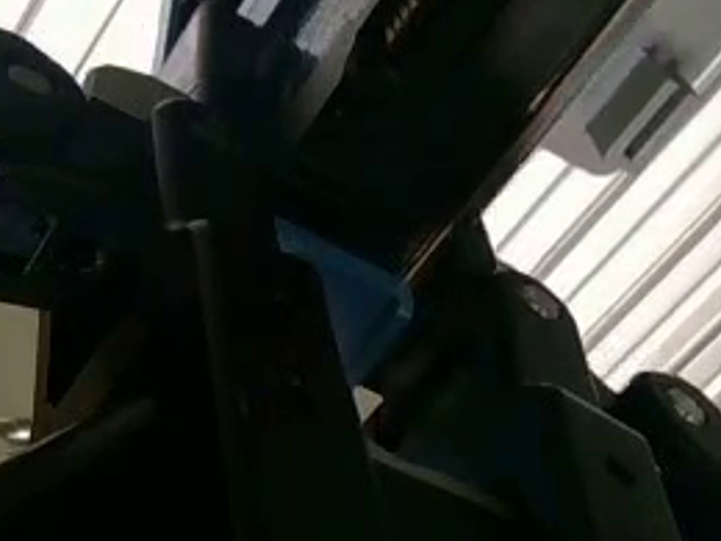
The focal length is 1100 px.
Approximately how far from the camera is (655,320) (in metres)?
0.459

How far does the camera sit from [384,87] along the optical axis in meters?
0.127

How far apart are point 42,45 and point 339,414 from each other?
0.314 m

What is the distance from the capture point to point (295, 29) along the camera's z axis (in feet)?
0.481

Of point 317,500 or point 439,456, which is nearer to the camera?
point 317,500

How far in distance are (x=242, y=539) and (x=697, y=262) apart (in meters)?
0.400

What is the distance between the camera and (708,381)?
1.576 feet

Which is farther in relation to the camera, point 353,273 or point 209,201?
point 353,273

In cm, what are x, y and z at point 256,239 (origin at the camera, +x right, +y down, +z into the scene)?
(-1.0, -0.3, 10.0)

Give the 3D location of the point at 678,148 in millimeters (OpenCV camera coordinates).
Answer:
(117, -46, 413)

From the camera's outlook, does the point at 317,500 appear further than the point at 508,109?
No

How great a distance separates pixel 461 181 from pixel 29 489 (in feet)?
0.231

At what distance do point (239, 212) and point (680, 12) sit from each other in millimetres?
306

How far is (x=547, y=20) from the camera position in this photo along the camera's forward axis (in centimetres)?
12.3

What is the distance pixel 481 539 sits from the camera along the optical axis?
90 millimetres

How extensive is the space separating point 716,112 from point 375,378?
0.309 m

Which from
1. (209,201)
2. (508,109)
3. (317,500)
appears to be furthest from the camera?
(508,109)

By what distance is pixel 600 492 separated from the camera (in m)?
0.092

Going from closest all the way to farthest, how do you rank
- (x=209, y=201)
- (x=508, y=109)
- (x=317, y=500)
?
(x=317, y=500) → (x=209, y=201) → (x=508, y=109)

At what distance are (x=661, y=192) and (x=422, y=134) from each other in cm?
31.4

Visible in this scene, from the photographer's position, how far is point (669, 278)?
44.7cm

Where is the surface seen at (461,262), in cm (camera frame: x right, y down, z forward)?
(1.2, -0.1, 13.5)

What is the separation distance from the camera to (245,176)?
11.1 centimetres
